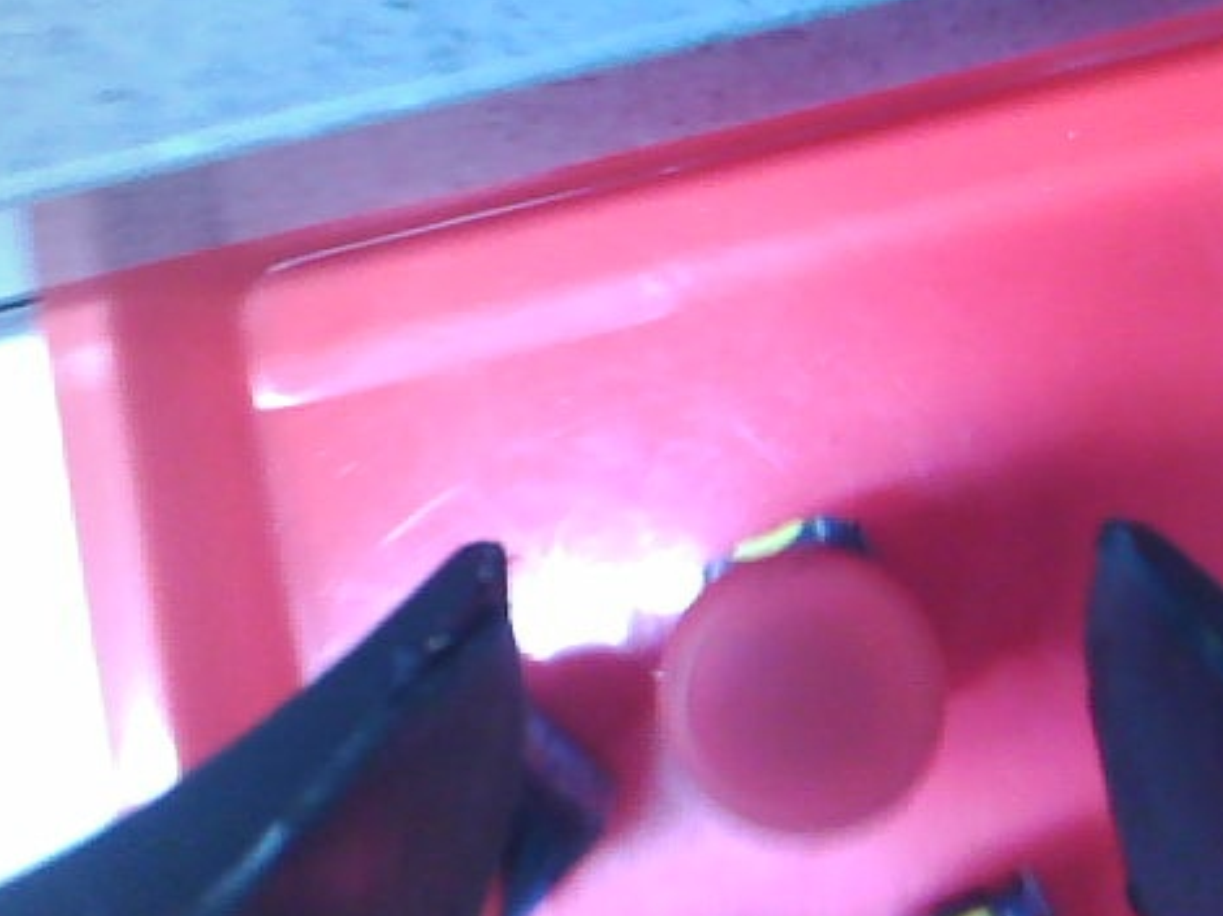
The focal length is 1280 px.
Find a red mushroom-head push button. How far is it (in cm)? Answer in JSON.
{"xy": [800, 698], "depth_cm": 16.5}
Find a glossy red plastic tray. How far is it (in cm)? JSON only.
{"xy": [1065, 316], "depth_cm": 24.7}
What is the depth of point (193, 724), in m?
0.223
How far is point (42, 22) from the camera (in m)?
0.164
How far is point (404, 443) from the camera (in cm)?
25.0
